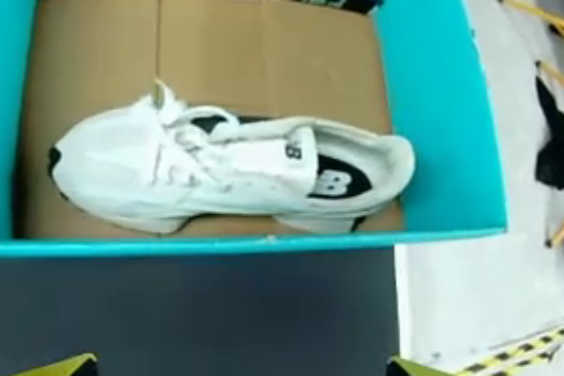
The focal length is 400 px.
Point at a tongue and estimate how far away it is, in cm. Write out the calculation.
Position in the image: (289, 155)
Edge pixels: (243, 173), (317, 158)
Apparent span = sqrt((317 - 243)**2 + (173 - 158)**2) = 76 px
Real span ~ 5.4 cm
Distance from the camera = focal length * real span / apparent span = 400 * 5.4 / 76 = 28.4 cm
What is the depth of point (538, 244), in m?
1.449
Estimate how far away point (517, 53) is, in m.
1.549
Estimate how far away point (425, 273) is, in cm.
130.1
